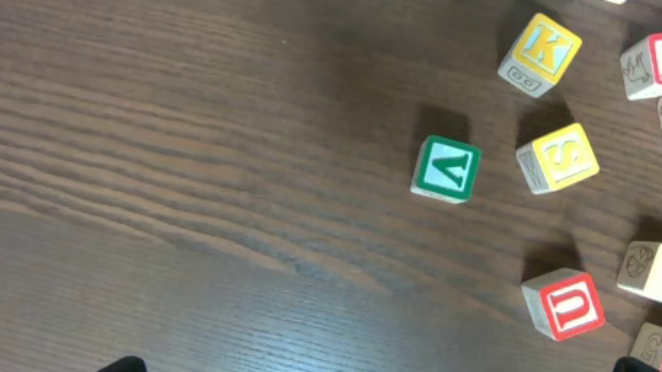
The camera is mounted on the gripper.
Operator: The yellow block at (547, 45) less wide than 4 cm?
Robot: Yes
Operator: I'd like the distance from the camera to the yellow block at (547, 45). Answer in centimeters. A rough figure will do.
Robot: 26 cm
